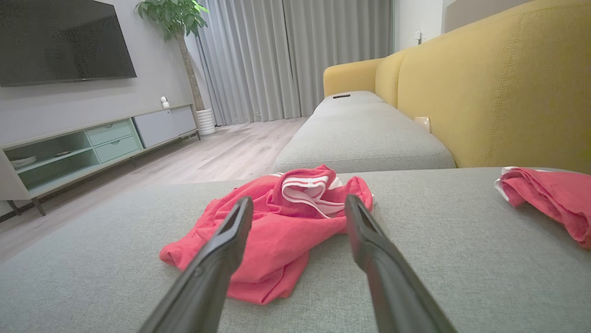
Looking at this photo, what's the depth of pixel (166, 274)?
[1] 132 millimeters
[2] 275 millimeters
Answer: [2] 275 millimeters
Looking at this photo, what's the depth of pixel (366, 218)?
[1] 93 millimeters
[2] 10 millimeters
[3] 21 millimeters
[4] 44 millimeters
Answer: [1] 93 millimeters
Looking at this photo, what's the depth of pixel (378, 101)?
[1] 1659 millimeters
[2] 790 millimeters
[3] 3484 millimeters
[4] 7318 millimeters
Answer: [1] 1659 millimeters
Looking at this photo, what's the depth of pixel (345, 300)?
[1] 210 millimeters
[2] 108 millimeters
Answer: [1] 210 millimeters
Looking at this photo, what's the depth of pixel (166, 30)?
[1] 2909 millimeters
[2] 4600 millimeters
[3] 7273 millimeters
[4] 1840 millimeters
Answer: [1] 2909 millimeters
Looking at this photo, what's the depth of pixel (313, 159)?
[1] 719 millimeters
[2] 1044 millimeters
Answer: [1] 719 millimeters
